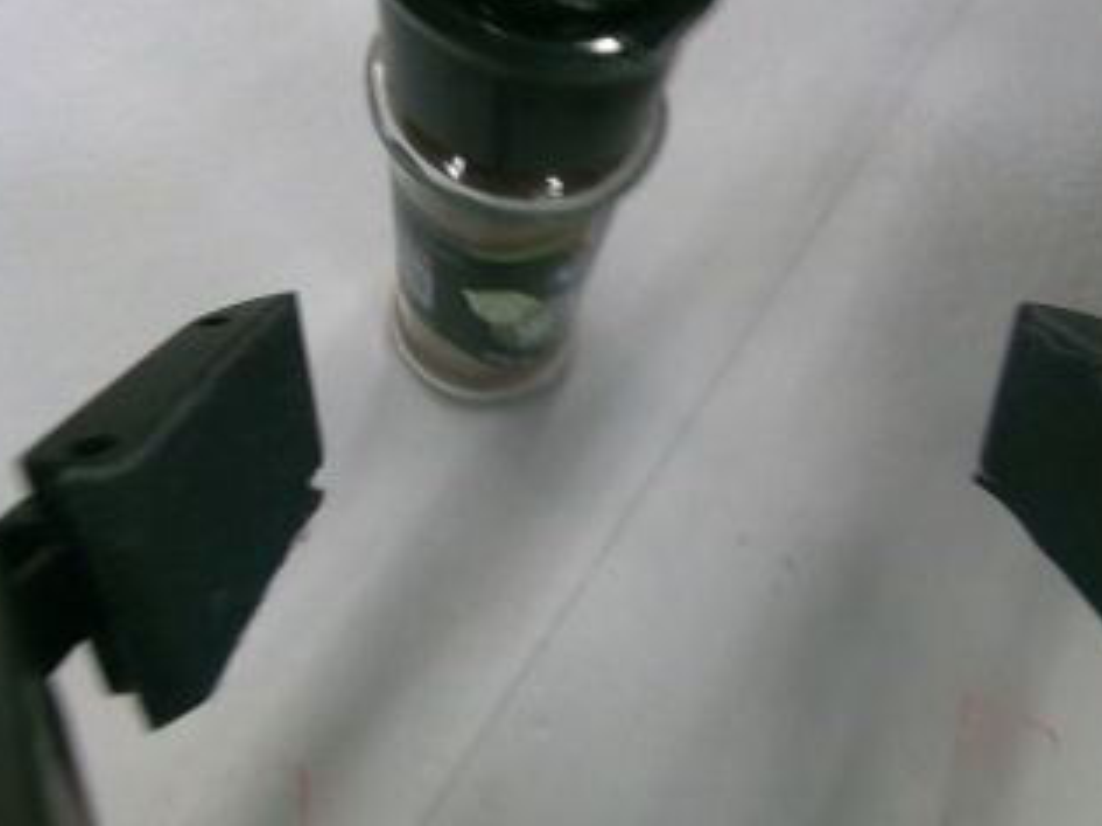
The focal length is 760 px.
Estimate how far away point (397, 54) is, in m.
0.087
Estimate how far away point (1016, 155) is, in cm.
23.7
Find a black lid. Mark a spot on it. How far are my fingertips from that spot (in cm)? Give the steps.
Where the fingertips would meet: pixel (639, 373), depth ≈ 10.8 cm
Black lid: pixel (526, 64), depth ≈ 8.0 cm
Forward = object depth - fingertip depth = 8.0 - 10.8 = -2.8 cm
Right of the fingertips ≈ -1.3 cm
Down from the fingertips ≈ -3.2 cm
Distance = √(forward² + right² + down²) = √((-2.8)² + (-1.3)² + (-3.2)²) = 4.4 cm
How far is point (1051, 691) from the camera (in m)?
0.174
